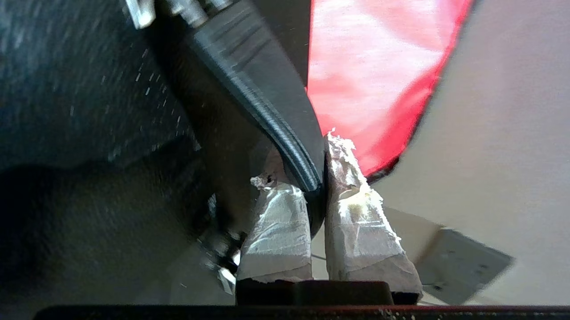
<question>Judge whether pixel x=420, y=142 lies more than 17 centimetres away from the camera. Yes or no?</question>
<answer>yes</answer>
